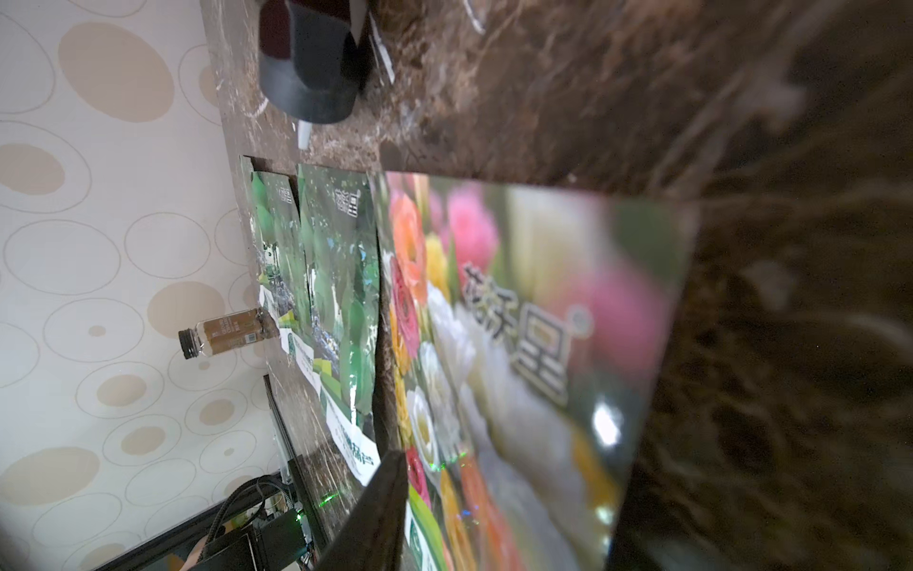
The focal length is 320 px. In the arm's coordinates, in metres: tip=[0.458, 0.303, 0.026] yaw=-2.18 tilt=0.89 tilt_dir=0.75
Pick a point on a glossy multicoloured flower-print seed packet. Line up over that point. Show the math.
Glossy multicoloured flower-print seed packet: pixel (581, 272)
Spot straight below the gripper: (480, 448)
Gap right in the image ≈ 0.026 m
Gap up in the image ≈ 0.059 m
Image right, in the arm's axes = (cos(yaw), sin(yaw)) = (cos(-2.18), sin(-2.18)) = (-0.572, -0.820)
Image up, in the arm's axes = (-sin(yaw), cos(yaw)) = (0.820, -0.572)
Move = gap right × image right + gap up × image up = 0.026 × (-0.572, -0.820) + 0.059 × (0.820, -0.572) = (0.034, -0.055) m
New position = tip + move = (0.458, 0.303) + (0.034, -0.055) = (0.492, 0.248) m
Distance to move = √(0.034² + (-0.055)²) = 0.065 m
Lined up already (within 0.02 m)? 0.065 ≥ 0.02, so no
